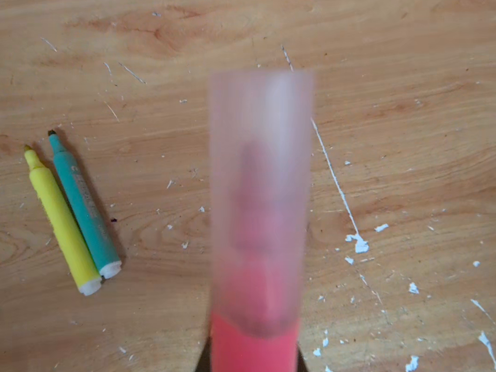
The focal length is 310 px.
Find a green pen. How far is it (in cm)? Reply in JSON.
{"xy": [97, 238], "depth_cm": 22.2}
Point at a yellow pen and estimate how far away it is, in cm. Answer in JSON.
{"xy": [66, 230], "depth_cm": 22.3}
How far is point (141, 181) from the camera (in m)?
0.249
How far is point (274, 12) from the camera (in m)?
0.302
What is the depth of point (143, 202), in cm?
24.4
